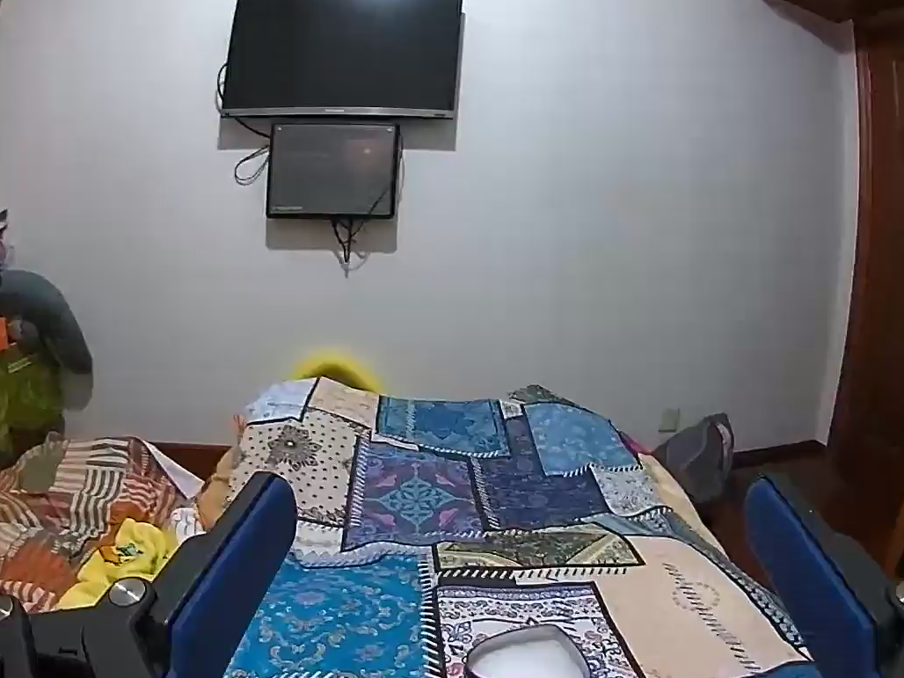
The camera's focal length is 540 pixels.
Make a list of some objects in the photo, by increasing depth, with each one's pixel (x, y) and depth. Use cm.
- black flat-screen television: [331, 170]; 147.5 cm
- gray backpack: [699, 456]; 171.0 cm

